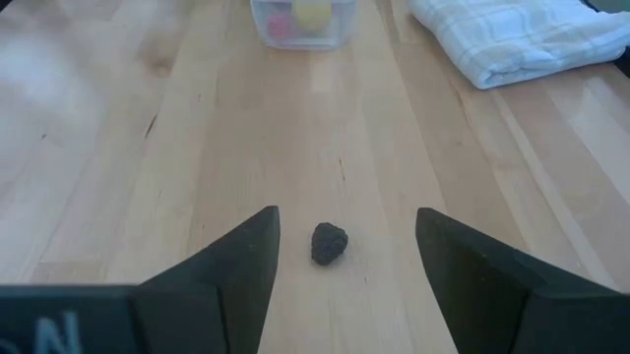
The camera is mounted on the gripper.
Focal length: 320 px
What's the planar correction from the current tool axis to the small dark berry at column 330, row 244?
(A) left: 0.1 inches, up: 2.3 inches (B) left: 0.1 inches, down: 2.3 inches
(B)

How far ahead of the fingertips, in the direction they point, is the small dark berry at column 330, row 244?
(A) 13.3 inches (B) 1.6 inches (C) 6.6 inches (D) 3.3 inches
(D)

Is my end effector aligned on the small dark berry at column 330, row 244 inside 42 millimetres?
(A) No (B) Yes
(A)

